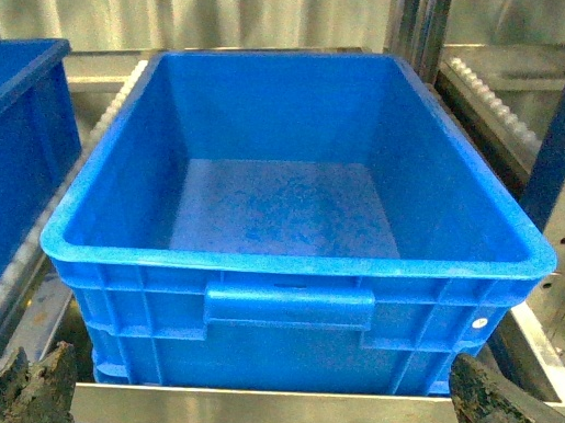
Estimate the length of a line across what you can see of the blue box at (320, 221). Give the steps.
Physical size: about 32.4 cm
Edges: (53, 214), (535, 228)
Size in pixels = sqrt((535 - 53)^2 + (228 - 214)^2) = 482 px
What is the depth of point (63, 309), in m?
0.446
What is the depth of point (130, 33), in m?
1.073
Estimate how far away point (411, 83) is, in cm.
50.6
